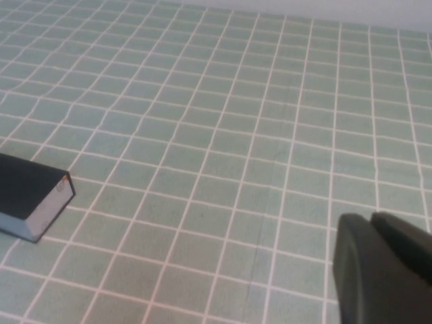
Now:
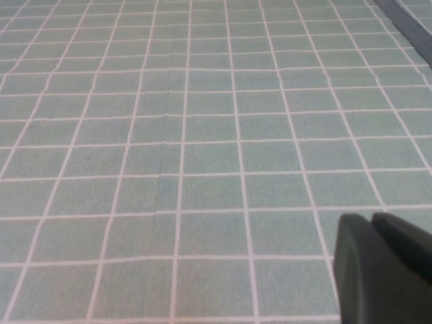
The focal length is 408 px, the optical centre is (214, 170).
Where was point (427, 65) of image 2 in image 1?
out of view
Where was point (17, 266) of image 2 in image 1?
[144, 303]
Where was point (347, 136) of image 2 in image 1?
hidden
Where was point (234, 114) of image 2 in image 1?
[328, 198]
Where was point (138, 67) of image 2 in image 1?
[250, 129]
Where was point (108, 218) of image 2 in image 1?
[213, 277]
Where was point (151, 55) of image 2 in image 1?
[263, 118]
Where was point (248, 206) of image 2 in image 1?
[327, 297]
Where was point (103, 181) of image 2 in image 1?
[212, 241]
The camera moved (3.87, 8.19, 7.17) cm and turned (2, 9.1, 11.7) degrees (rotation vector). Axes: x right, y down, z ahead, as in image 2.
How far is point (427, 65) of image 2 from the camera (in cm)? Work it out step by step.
Same point in image 1: out of view, so can't triangulate
Depth ≈ 44.3 cm
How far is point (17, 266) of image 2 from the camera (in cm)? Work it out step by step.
Same point in image 1: (144, 303)
Lens distortion: small
Corrected for the turn = (144, 303) rotated by (-2, -9.1, -11.7) degrees = (106, 343)
Shift in x = 106 - 17 = 89 px
Pixels from centre = 106 - 214 = -108 px
Depth = (focal length * move right - pixels from centre * move ahead) / shift = (408 * 3.87 - (-108) * 7.17) / 89 = (1578.96 - (-774.36)) / 89 = 2353.32 / 89 = 26.4 cm
